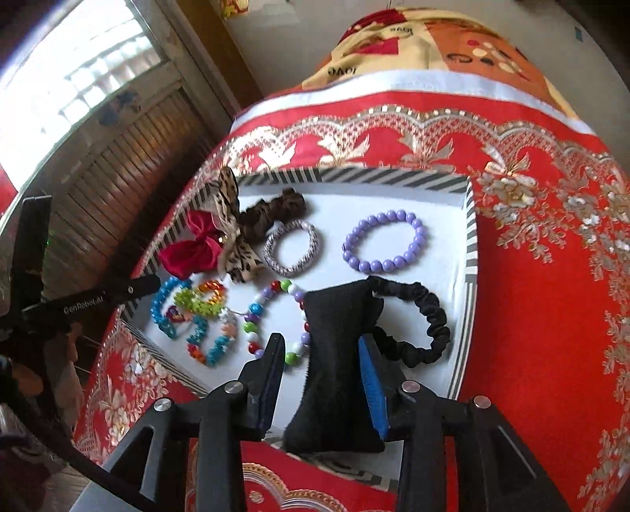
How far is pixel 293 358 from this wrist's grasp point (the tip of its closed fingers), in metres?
0.045

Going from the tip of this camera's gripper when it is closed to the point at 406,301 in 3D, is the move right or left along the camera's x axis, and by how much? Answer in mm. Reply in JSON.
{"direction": "right", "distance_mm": 63}

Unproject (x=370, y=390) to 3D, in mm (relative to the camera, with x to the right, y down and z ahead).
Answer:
(21, 45, 89)

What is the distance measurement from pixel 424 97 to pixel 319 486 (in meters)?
0.433

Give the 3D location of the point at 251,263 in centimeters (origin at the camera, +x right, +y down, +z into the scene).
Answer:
(-5.7, -1.4, 20.7)

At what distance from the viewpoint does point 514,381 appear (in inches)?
4.37

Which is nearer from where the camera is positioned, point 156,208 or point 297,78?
point 156,208

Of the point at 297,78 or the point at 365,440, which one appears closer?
the point at 365,440

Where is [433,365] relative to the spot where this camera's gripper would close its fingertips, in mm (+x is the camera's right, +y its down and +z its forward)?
(74, 19, 7)

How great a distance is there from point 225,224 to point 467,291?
0.798 feet

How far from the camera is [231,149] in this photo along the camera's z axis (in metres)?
0.384

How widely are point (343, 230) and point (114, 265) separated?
19.55 inches

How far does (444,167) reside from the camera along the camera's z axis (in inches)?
8.96

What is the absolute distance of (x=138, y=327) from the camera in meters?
0.239

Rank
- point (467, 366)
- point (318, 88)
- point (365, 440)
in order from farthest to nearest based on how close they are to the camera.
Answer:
1. point (318, 88)
2. point (467, 366)
3. point (365, 440)

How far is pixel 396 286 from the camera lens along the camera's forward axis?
16.5 centimetres

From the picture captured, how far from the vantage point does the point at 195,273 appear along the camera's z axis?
0.239 m

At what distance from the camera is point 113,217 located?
374 millimetres

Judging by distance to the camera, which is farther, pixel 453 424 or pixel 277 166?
pixel 277 166

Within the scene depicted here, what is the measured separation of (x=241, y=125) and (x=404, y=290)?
0.444 metres

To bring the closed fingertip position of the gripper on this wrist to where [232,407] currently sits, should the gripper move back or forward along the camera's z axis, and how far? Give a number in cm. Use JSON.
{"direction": "back", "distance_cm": 6.1}

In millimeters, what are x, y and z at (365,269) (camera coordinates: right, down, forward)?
(37, -8, 185)

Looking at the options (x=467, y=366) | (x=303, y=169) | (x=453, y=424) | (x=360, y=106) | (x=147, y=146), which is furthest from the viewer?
(x=147, y=146)

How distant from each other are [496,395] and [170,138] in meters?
0.731

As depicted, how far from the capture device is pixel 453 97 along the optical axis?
22.5 centimetres

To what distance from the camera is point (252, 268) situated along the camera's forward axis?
0.206m

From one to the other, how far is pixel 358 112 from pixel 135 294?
35.0 centimetres
